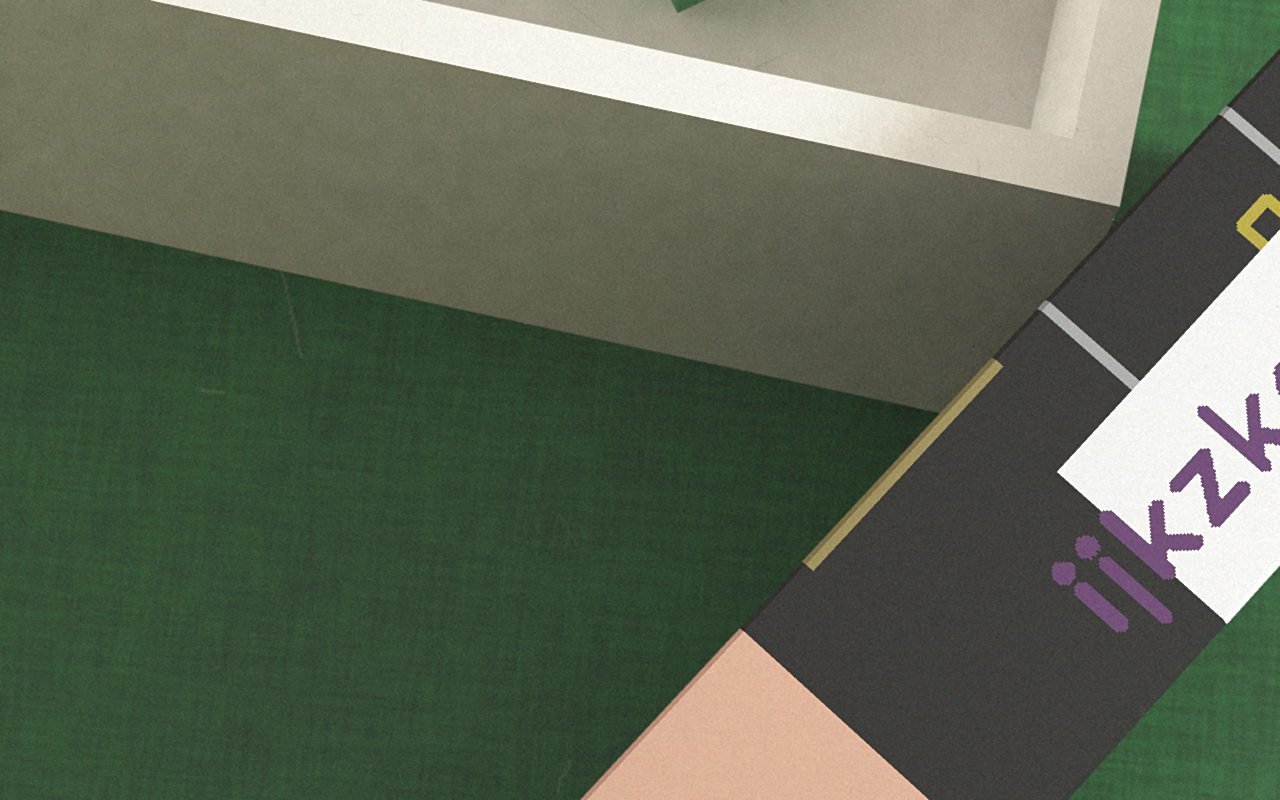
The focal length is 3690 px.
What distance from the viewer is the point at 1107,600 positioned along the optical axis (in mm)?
561

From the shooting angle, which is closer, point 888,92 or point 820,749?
point 820,749

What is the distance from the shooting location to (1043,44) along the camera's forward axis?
2.585 ft

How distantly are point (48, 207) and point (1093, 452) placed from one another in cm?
28.6

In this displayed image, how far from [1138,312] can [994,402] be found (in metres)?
0.027

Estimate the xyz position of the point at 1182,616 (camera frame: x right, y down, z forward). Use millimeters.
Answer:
(82, 33, 561)

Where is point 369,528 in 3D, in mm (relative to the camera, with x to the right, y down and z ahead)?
(-56, 27, 767)

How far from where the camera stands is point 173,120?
2.242ft

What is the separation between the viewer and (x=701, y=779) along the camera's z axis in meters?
0.555

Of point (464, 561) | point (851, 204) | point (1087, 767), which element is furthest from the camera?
point (464, 561)

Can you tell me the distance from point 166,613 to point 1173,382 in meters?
0.269

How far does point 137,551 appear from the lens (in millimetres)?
766

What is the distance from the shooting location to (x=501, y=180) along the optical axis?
2.210 feet

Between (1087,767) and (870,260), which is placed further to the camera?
(870,260)

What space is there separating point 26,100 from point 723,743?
0.216 meters

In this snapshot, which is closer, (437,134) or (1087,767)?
(1087,767)

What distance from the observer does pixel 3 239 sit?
2.562ft

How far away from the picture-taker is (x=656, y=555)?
0.766 m

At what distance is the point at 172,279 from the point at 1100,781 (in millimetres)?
220

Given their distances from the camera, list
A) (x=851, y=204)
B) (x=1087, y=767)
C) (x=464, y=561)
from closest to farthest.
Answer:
(x=1087, y=767)
(x=851, y=204)
(x=464, y=561)

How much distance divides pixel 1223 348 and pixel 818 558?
0.071 meters

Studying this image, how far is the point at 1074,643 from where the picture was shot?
0.560m

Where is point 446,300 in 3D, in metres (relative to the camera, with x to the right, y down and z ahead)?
(-0.041, -0.021, 0.773)
